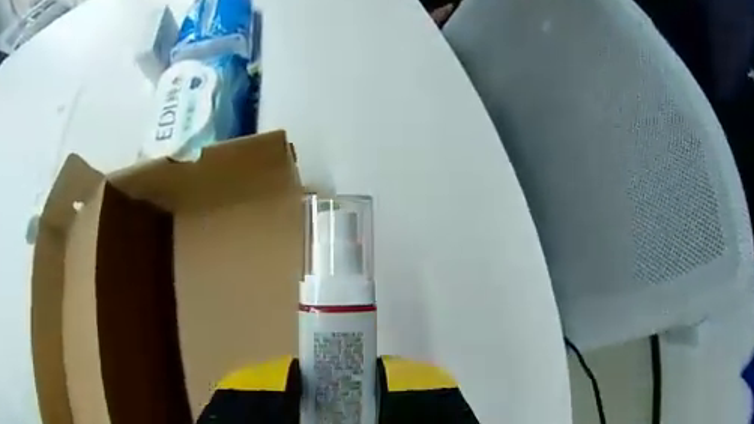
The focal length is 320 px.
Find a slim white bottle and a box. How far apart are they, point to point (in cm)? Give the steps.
Slim white bottle: pixel (338, 302), depth ≈ 10.7 cm
Box: pixel (168, 260), depth ≈ 26.9 cm
Offset across the image ≈ 15.5 cm
Depth offset = 26.9 − 10.7 = 16.2 cm
Straight-line distance = √(offset across the image² + depth offset²) = √(15.5² + 16.2²) = 22.4 cm
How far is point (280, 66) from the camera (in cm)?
34.9
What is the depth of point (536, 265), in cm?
26.1
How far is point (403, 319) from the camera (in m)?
0.251
